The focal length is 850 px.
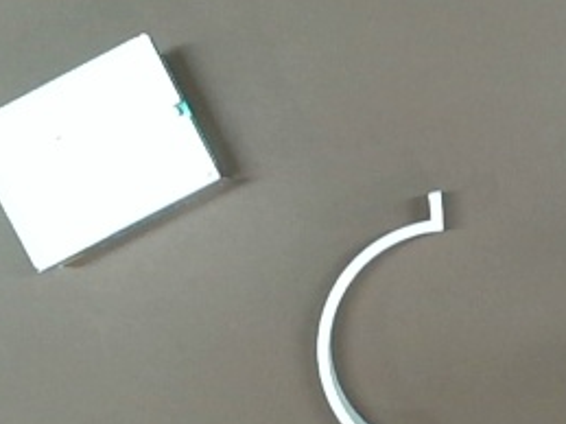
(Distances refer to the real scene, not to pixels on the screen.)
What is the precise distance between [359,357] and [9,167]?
250mm

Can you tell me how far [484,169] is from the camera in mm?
545

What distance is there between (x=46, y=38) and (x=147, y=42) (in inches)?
3.46

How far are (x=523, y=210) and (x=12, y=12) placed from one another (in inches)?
14.10

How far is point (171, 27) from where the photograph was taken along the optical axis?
57.1 centimetres

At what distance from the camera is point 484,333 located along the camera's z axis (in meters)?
0.547

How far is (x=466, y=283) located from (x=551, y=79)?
0.143 m

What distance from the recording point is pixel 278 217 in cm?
56.4

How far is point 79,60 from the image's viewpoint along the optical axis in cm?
57.9

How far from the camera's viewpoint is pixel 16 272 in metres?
0.588

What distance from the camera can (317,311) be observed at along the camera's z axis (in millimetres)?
562

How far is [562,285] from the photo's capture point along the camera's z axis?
0.540 metres

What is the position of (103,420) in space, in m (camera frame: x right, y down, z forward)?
(-0.120, 0.142, 0.583)

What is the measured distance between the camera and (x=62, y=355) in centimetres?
58.6

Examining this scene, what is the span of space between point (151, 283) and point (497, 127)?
25.0 cm

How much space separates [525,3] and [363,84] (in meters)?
0.116

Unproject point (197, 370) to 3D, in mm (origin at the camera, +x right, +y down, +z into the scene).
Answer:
(-56, 107, 574)

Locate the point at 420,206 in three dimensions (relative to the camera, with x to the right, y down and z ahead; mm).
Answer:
(91, -3, 551)
